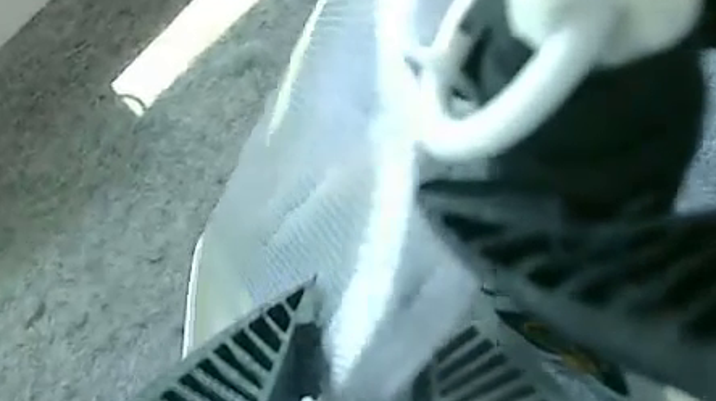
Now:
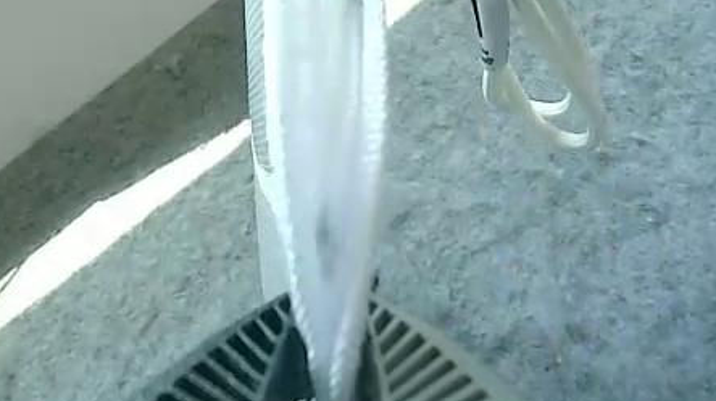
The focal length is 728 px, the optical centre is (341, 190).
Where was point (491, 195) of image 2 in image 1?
hidden
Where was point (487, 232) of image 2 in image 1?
hidden
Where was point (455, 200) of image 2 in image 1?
hidden
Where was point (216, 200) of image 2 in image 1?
out of view
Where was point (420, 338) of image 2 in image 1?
on the gripper
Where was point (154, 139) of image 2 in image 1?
out of view
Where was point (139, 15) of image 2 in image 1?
out of view
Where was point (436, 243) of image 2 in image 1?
hidden
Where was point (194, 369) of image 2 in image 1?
on the gripper
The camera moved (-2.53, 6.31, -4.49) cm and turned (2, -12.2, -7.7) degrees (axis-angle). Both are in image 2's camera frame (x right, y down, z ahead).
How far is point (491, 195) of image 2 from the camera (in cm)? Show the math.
In image 1: hidden, so can't triangulate
Depth ~ 32.9 cm
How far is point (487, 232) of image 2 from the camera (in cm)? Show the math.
In image 1: hidden, so can't triangulate
Depth ~ 31.7 cm
